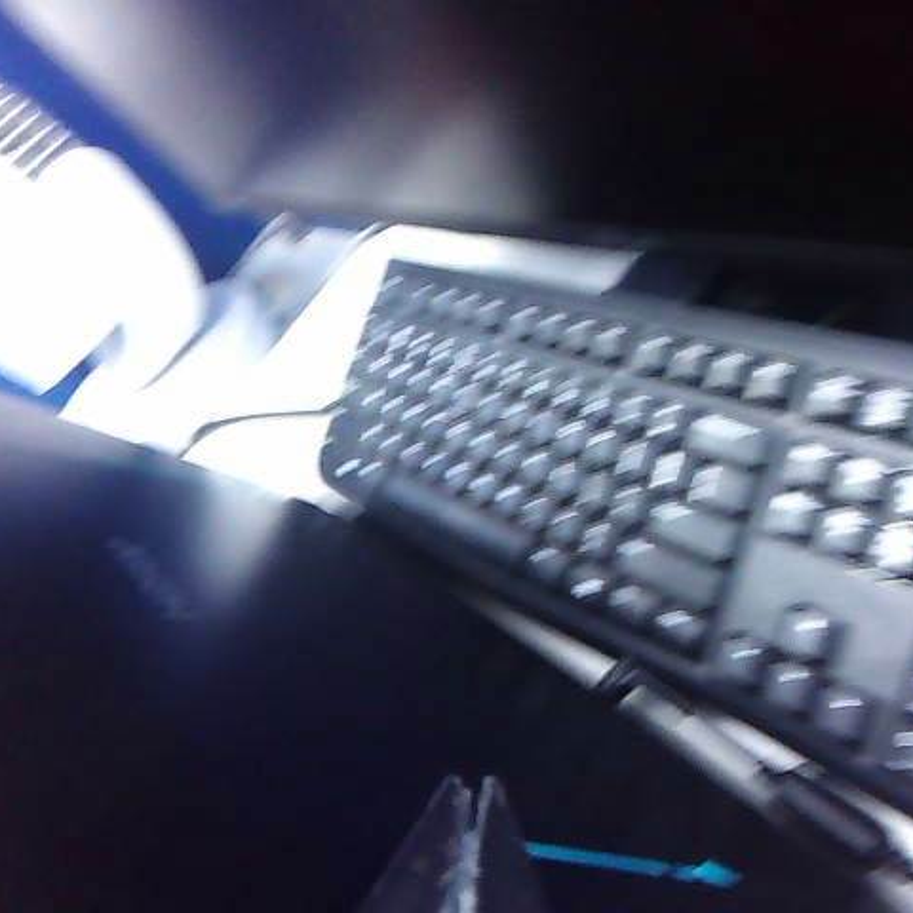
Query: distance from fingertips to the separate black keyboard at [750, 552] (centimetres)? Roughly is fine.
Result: 22 cm
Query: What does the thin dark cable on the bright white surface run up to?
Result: The keyboard
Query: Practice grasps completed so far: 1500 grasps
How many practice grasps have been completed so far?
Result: 1500 grasps have been completed so far.
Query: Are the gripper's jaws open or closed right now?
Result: Closed, or nearly so
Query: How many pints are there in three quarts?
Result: Six pints
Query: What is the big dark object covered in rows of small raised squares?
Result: It is a computer keyboard.
